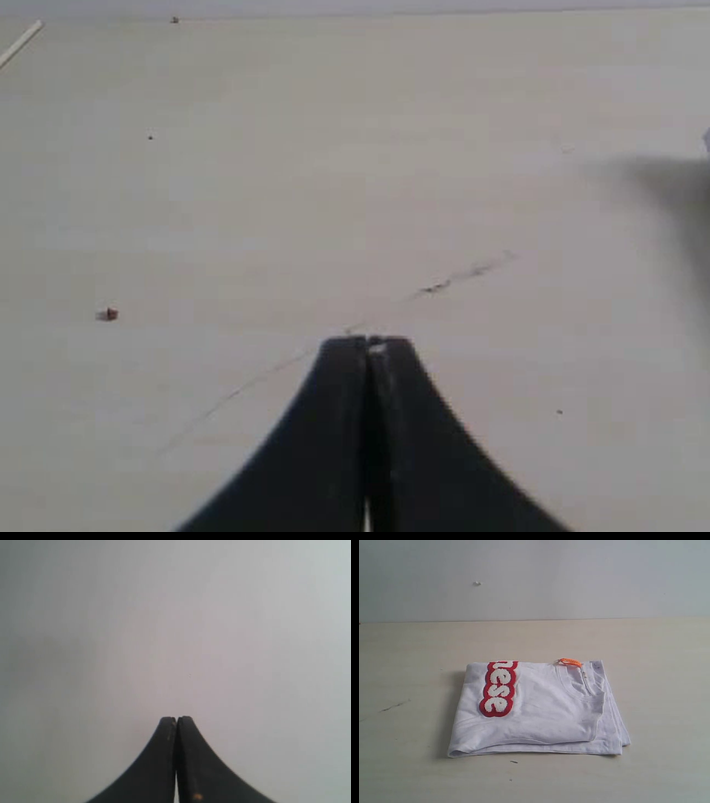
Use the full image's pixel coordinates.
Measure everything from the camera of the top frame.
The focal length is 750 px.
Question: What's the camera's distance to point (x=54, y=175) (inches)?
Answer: The depth is 19.3 inches.

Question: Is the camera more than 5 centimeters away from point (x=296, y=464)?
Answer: Yes.

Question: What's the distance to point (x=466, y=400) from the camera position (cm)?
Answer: Point (x=466, y=400) sits about 33.2 centimeters away.

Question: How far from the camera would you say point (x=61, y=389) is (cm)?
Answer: I'd estimate 35.4 centimeters.

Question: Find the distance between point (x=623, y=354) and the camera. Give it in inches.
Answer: Somewhere near 13.6 inches.

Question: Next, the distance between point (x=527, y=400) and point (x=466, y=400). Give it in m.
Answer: It comes to 0.026 meters.

